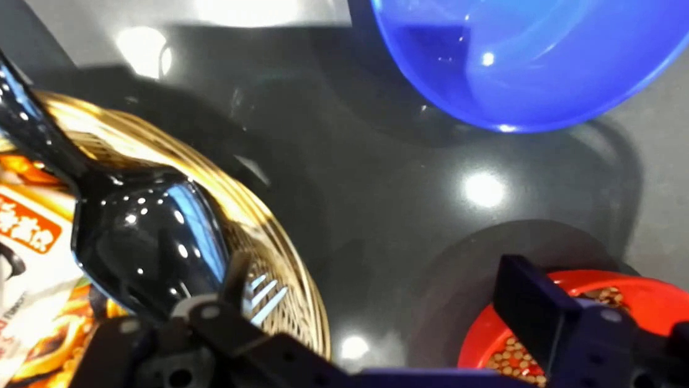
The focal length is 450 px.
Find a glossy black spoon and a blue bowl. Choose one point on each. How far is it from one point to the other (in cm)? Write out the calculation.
Glossy black spoon: pixel (147, 239), depth ≈ 16.7 cm
Blue bowl: pixel (524, 66), depth ≈ 22.0 cm
Difference in the image plane ≈ 18.5 cm
Depth difference = 22.0 - 16.7 = 5.3 cm
Total distance = sqrt(difference in the image plane^2 + depth difference^2) = sqrt(18.5^2 + 5.3^2) = 19.2 cm
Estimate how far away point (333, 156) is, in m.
0.233
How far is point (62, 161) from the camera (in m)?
0.159
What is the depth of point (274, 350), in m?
0.094
